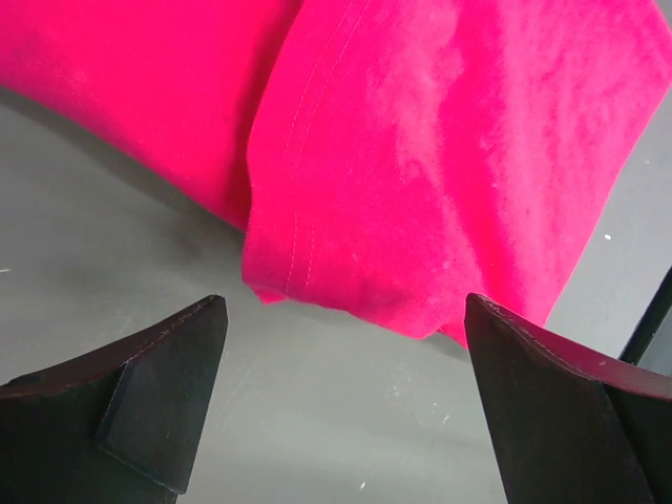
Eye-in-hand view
Operator: Could you check which is nearer to the camera, the point at <310, 435> or the point at <74, 44>?
Robot: That's the point at <74, 44>.
Operator: Estimate how far from the lens the point at <238, 270> is. Measure in mm.
Robot: About 177 millimetres from the camera.
Operator: Estimate the camera's range to the point at <543, 43>. Measure in mm.
Robot: Roughly 201 millimetres from the viewpoint.
Operator: how far away is the point at <48, 482> from the point at <74, 44>
Measure in mm.
Robot: About 112 millimetres.
Operator: So how far away from us is the point at <307, 316> in this picture? Measure in mm.
Robot: Its depth is about 202 millimetres.
